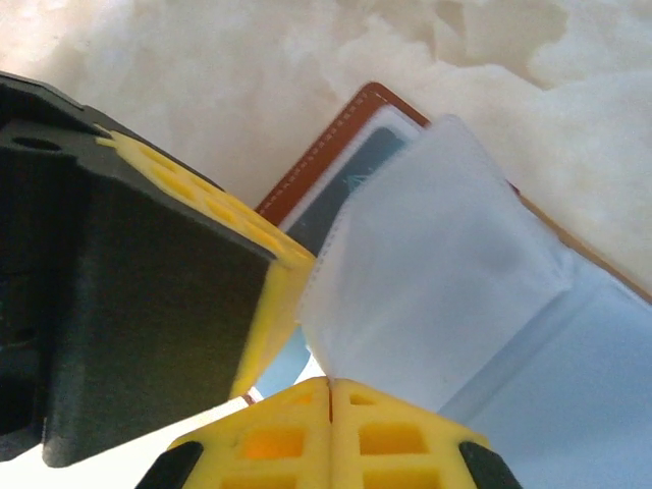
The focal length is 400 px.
measured depth of the raised plastic sleeve near [428, 264] ... 12 cm
measured depth of pixel [72, 310] ... 6 cm
measured depth of pixel [519, 22] ... 12 cm
measured depth of pixel [299, 70] ... 14 cm
measured depth of pixel [599, 263] ... 11 cm
measured depth of pixel [361, 398] ... 8 cm
sensor-to-pixel [618, 252] distance ... 11 cm
